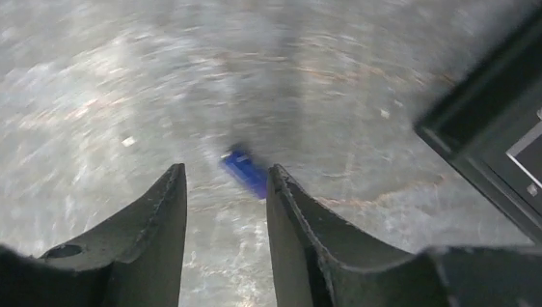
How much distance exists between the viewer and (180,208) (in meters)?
0.12

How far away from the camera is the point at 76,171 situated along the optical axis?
195 millimetres

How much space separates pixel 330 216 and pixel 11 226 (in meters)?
0.18

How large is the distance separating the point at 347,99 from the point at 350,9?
0.04 m

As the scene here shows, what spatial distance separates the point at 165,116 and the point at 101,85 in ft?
0.10

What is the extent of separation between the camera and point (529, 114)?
6.16 inches

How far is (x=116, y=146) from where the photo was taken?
0.19 m

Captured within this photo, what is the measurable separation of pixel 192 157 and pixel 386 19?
105 millimetres

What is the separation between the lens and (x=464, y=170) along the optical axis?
0.532 feet

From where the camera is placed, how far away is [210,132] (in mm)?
191

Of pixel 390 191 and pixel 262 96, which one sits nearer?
pixel 262 96

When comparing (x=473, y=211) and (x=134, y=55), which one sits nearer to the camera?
(x=134, y=55)

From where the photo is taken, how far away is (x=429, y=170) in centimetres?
20.4

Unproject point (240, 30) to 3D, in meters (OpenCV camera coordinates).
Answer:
(-0.013, -0.053, 0.176)

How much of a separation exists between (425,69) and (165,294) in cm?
14.5

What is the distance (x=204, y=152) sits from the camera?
19.5cm

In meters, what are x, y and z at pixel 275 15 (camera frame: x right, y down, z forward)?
(0.002, -0.058, 0.175)

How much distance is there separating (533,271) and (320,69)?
15.5 cm

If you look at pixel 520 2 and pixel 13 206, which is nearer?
pixel 520 2

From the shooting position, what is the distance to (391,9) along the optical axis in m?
0.18

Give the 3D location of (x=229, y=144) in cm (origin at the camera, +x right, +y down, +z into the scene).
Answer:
(-2.0, -0.4, 19.4)

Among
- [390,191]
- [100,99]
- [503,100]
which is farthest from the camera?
[390,191]

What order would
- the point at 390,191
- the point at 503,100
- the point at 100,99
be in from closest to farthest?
the point at 503,100, the point at 100,99, the point at 390,191
